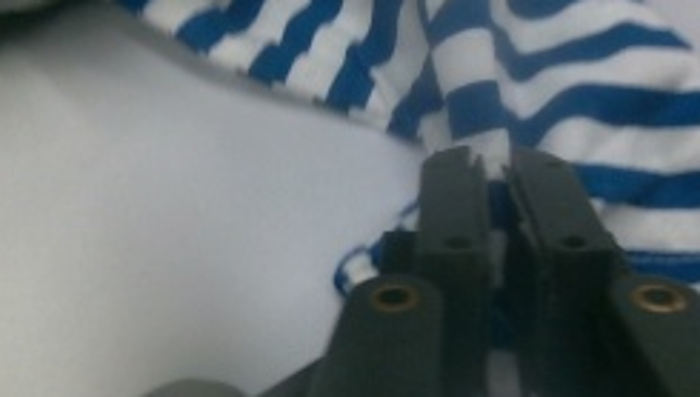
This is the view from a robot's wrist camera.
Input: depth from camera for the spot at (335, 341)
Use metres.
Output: 0.065 meters.
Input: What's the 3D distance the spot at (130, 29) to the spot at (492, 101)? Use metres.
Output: 0.088 meters.
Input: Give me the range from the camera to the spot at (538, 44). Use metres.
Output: 0.129 meters.
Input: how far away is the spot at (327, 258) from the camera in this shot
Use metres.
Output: 0.124 meters.
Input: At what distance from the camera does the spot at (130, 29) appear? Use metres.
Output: 0.149 meters.
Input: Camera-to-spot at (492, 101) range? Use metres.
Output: 0.111 meters.
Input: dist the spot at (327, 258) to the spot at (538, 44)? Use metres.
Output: 0.064 meters.
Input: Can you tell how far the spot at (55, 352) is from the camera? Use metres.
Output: 0.122 meters.
